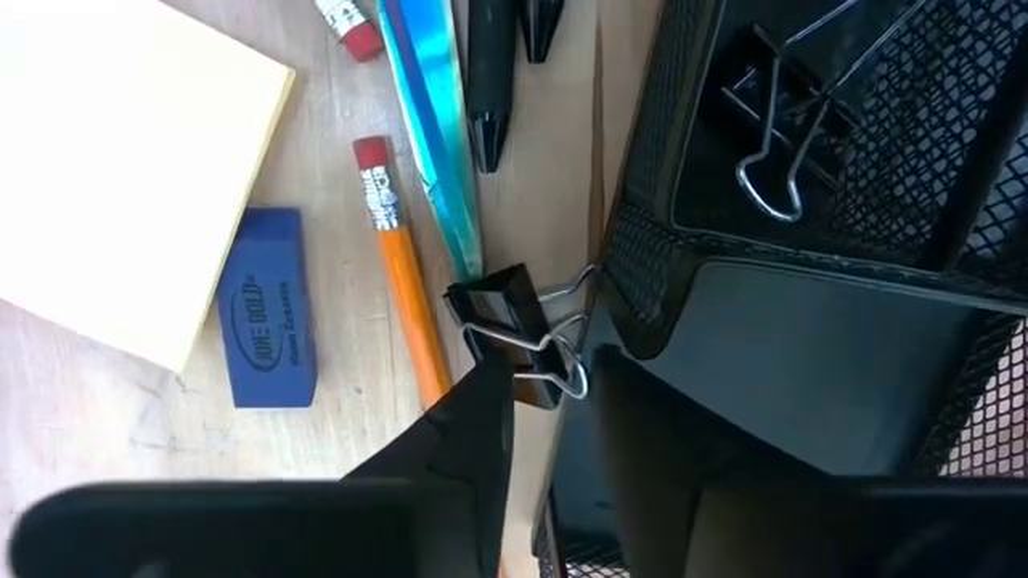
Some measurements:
A person stands in front of the camera, facing it. Which of their hands, right or left, is farther from the binder clip?
Right
For a loop over y counting down from height-1 in top-left-origin pixel coordinates, which is reached first, the binder clip or the blue eraser?
The blue eraser
Suppose the planner flips the frame vertically. Which side, right or left, holds the blue eraser?
Left
If you crop this photo a little at a time from the bottom edge, which of the blue eraser or the binder clip gets cut off first?
The blue eraser
If you nudge a selection box from the blue eraser to the binder clip on this image using arrow keys, do you press left or right?
Right
